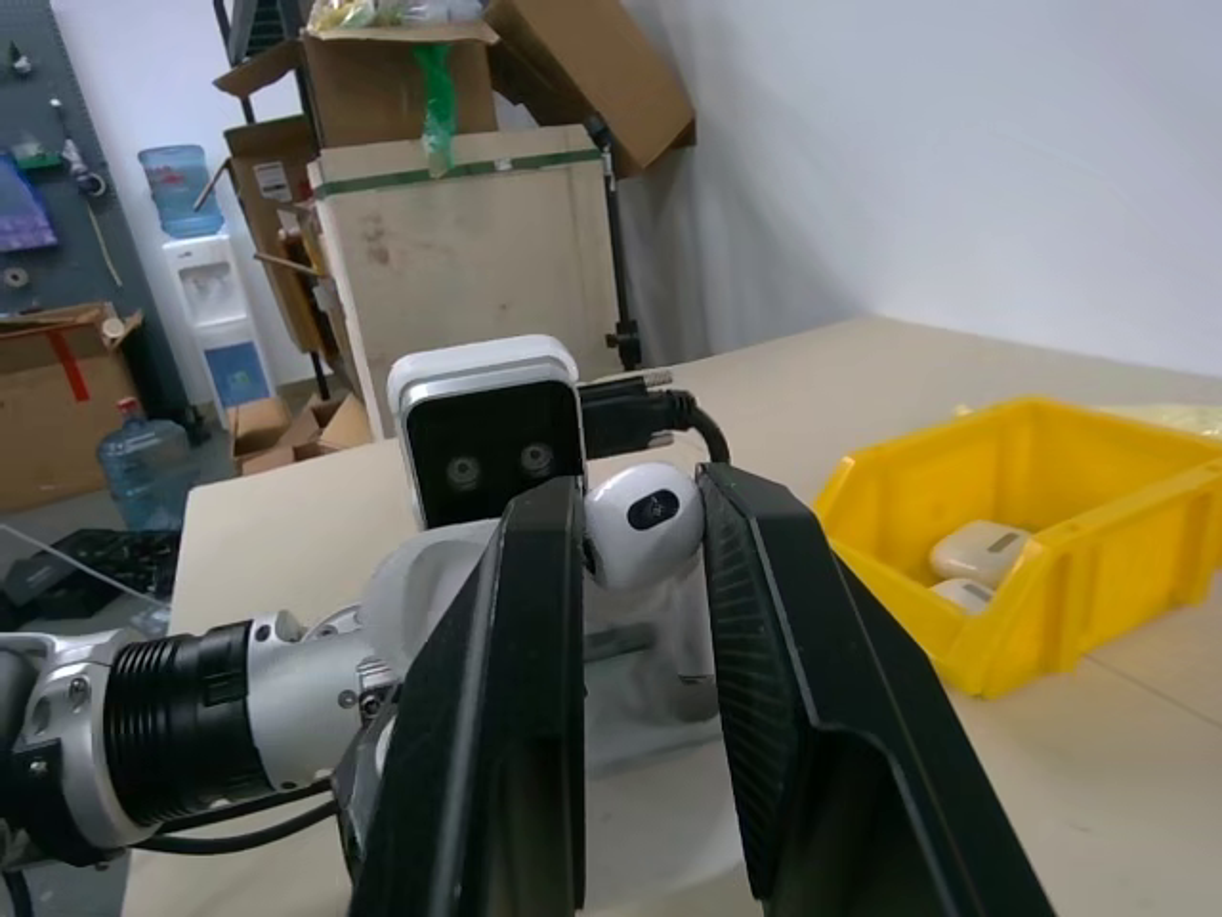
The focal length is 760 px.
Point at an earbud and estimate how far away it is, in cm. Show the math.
Position in the image: (646, 514)
Endpoints: (642, 465), (647, 585)
Size in pixels = √((647 - 642)² + (585 - 465)²) = 120 px
Physical size ≈ 1.6 cm
Distance = focal length × physical size / size in pixels = 760 × 1.6 / 120 = 10.1 cm
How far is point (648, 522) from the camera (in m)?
0.096
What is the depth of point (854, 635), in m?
0.065
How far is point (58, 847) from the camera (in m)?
0.212
